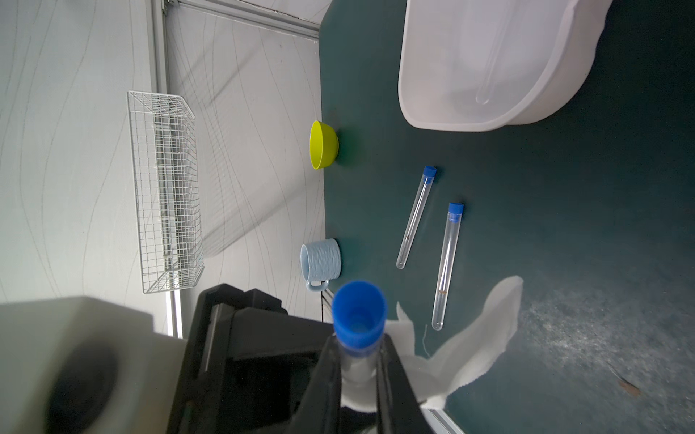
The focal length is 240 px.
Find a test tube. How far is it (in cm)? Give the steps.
Position in the image: (452, 228)
Opposite edges: (434, 329), (456, 203)
Size in pixels = √((456 - 434)² + (329 - 203)²) = 128 px
True size ≈ 16.4 cm
Distance = focal length × true size / size in pixels = 240 × 16.4 / 128 = 30.7 cm
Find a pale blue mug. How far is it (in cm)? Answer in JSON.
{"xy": [319, 258], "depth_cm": 60.5}
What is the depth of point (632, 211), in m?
0.162
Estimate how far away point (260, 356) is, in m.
0.098
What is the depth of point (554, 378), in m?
0.205
